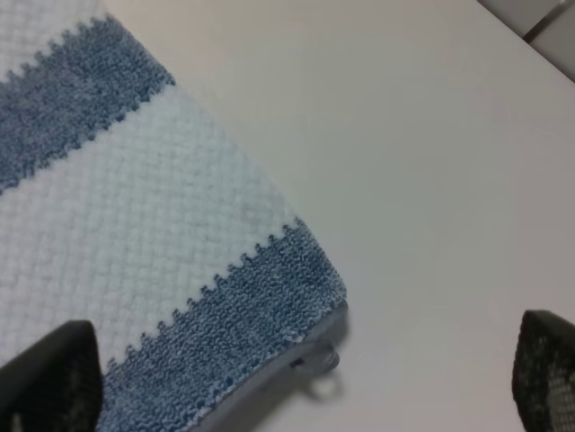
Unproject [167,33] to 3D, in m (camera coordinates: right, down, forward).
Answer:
(-0.070, -0.106, 0.321)

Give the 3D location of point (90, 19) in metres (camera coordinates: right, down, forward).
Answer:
(-0.098, -0.098, 0.274)

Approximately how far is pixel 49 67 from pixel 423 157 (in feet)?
0.71

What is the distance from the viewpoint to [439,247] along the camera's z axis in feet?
1.08

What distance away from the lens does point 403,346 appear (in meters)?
0.30

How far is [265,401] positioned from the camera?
0.28m

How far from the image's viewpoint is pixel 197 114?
0.28 m

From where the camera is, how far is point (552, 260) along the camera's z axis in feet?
1.14

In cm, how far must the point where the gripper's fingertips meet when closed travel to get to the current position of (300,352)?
14.8

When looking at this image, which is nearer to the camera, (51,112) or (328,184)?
(51,112)

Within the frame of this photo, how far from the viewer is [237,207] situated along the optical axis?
26.9cm

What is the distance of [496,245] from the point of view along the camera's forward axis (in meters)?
0.34

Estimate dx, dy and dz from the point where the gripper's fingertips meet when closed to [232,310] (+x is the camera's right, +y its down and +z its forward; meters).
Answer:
(-0.029, 0.014, 0.137)

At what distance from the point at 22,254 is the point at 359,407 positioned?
18.2 cm

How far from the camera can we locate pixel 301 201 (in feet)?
1.03

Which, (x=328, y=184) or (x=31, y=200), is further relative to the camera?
(x=328, y=184)

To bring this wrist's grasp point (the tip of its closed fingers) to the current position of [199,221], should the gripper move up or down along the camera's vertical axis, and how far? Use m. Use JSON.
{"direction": "up", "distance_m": 0.027}

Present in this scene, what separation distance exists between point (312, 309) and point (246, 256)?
4.1cm

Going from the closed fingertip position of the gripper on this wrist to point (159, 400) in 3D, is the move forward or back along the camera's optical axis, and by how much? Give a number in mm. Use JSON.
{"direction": "forward", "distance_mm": 120}

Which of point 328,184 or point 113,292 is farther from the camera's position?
point 328,184

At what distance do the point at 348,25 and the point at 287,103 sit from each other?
7.3cm

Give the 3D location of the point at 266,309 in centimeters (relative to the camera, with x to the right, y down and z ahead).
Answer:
(-1.0, 4.4, 26.1)

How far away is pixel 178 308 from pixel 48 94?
0.12 meters

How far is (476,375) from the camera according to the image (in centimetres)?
31.1

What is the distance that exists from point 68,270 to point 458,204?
22.6cm
